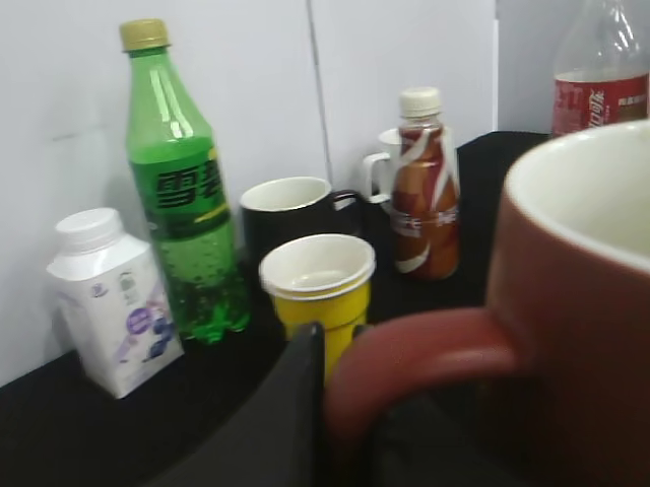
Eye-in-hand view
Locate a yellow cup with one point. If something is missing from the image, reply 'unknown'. (317, 289)
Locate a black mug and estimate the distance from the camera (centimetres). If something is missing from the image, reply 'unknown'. (289, 212), 40.2 centimeters
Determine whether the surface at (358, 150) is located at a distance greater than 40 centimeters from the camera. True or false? true
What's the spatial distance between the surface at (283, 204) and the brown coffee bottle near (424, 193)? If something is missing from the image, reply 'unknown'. 13.3 centimeters
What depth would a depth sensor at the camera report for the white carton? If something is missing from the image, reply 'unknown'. 32.5 centimeters
